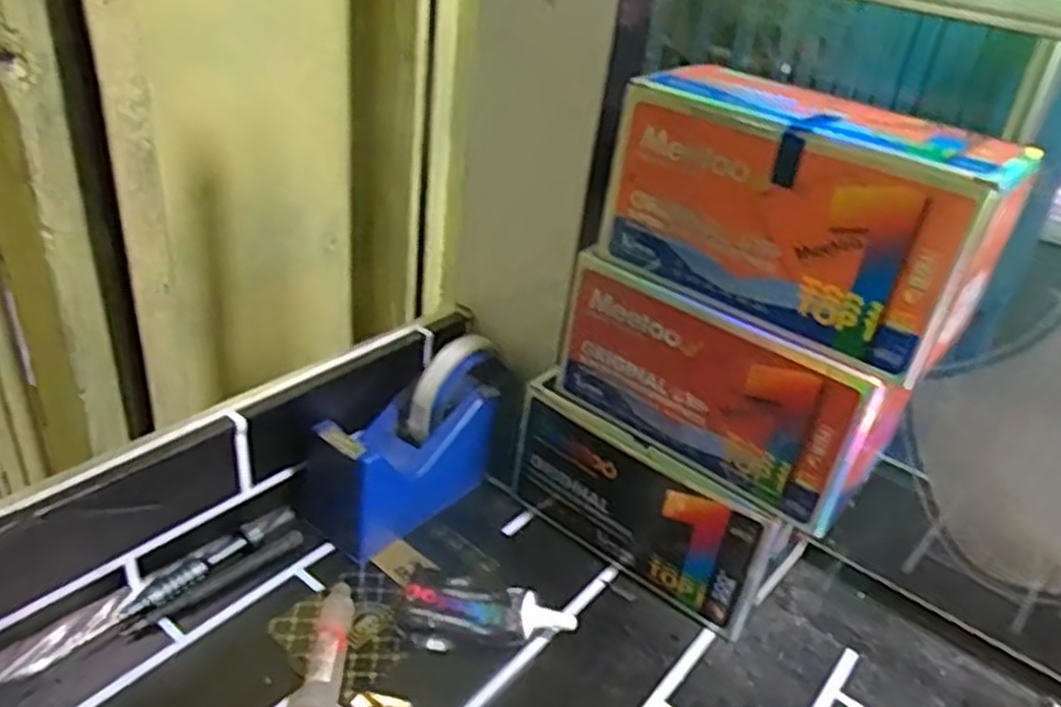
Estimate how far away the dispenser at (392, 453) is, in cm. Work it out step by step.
Edges: (299, 507), (505, 374)
Real span parallel to the image plane ≈ 16.1 cm
Apparent span = √((505 − 299)² + (507 − 374)²) = 245 px
Focal length ≈ 820 px
Distance = focal length × real span / apparent span = 820 × 16.1 / 245 = 53.9 cm
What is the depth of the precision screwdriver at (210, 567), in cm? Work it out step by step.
Edges: (116, 619), (296, 520)
Real span parallel to the image plane ≈ 12.1 cm
Apparent span = √((296 − 116)² + (619 − 520)²) = 205 px
Distance = focal length × real span / apparent span = 820 × 12.1 / 205 = 48.4 cm
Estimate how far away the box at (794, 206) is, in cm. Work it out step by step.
Edges: (611, 172), (994, 271)
Real span parallel to the image plane ≈ 19.8 cm
Apparent span = √((994 − 611)² + (271 − 172)²) = 396 px
Distance = focal length × real span / apparent span = 820 × 19.8 / 396 = 41.0 cm
